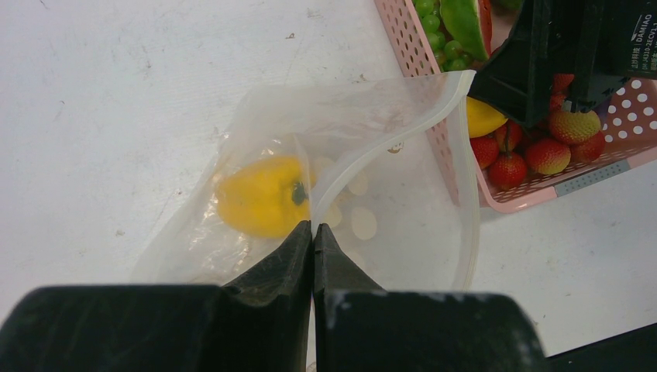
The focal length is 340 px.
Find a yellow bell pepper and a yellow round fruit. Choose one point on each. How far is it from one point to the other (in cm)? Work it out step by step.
Yellow bell pepper: at (263, 205), depth ≈ 27.7 cm
Yellow round fruit: at (486, 119), depth ≈ 31.8 cm
Offset across the image ≈ 22.0 cm
Depth offset = 31.8 − 27.7 = 4.1 cm
Total distance = √(offset across the image² + depth offset²) = √(22.0² + 4.1²) = 22.4 cm
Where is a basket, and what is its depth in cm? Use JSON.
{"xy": [631, 122], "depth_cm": 34.0}
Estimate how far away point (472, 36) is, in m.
0.337
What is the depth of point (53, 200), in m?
0.341
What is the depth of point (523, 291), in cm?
37.0
